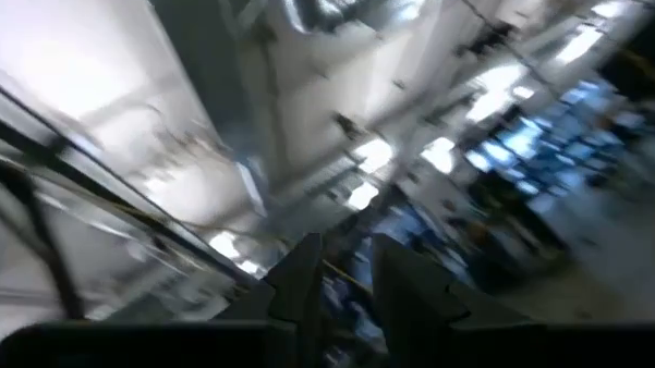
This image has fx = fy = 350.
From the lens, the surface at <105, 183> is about 177.0 centimetres away.
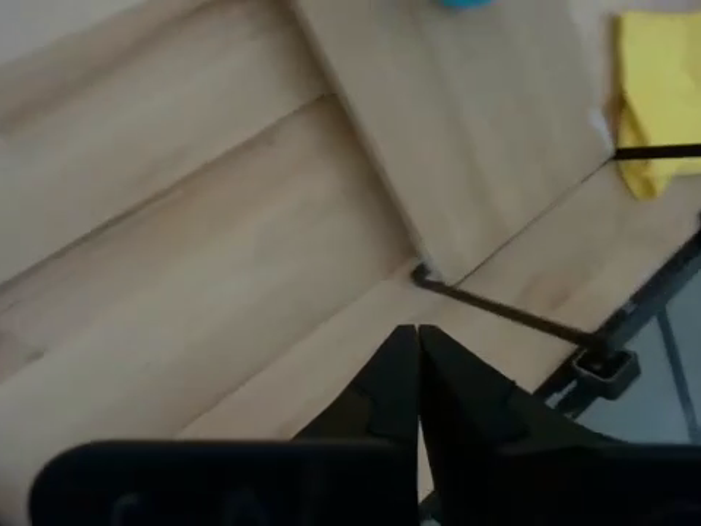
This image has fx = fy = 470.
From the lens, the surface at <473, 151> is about 33.9 centimetres away.
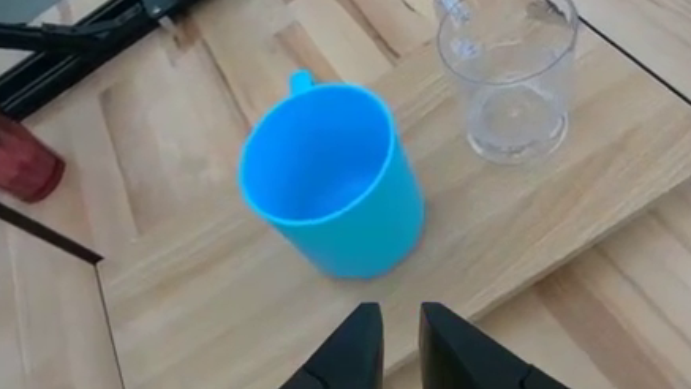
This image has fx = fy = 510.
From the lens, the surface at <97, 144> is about 56.2 centimetres away.
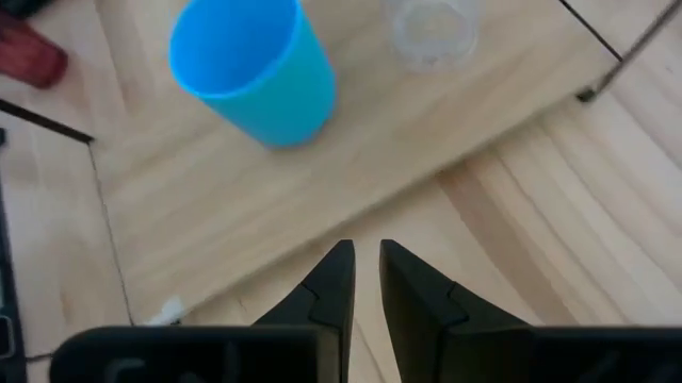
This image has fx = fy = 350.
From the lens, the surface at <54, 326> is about 35.4 centimetres away.
